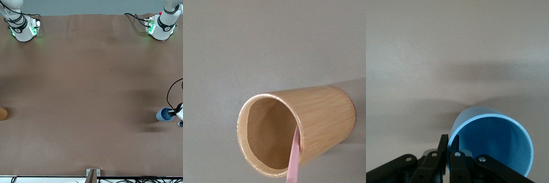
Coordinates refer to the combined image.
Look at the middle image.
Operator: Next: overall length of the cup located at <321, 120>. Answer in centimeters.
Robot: 14.1
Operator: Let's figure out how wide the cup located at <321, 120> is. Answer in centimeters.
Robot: 7.1
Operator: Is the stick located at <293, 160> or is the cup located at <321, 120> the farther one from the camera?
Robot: cup
